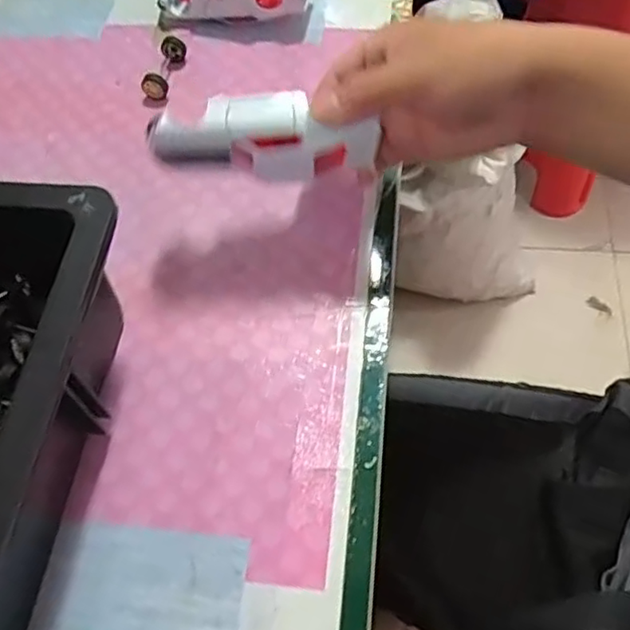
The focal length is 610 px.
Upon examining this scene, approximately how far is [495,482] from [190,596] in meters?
0.24

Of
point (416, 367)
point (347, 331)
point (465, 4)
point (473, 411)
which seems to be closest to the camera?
point (347, 331)

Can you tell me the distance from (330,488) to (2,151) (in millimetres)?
347

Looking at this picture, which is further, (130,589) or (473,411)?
(473,411)

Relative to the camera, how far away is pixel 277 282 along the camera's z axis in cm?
39.2

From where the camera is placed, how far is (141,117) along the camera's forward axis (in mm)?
466

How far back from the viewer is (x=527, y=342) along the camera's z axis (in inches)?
45.11

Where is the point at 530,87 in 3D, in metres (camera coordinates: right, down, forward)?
(0.115, -0.121, 0.327)

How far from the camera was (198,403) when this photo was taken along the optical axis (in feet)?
1.15

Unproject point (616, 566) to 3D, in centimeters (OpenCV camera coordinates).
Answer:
(18.9, 15.8, 38.5)

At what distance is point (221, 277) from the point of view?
1.300 ft

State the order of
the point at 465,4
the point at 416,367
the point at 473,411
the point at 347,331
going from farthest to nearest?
the point at 416,367 → the point at 465,4 → the point at 473,411 → the point at 347,331

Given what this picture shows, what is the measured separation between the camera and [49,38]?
1.694 feet

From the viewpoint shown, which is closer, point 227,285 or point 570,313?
point 227,285

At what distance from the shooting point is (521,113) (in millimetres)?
339

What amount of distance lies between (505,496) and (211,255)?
0.883 feet

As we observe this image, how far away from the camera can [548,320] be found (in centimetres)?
116.6

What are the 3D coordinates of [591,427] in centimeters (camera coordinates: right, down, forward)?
(19.5, 7.9, 43.4)

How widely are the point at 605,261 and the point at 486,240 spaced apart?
1.094ft

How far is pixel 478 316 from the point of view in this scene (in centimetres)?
116.1

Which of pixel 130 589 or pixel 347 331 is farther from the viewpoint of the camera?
pixel 347 331

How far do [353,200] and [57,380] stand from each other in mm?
222

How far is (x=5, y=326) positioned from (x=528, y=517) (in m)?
0.35
